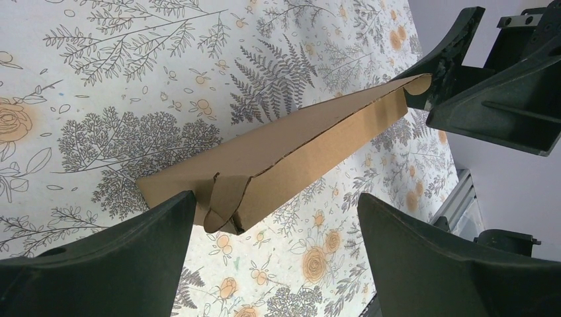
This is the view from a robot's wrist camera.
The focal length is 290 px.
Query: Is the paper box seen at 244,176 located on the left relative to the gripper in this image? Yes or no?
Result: yes
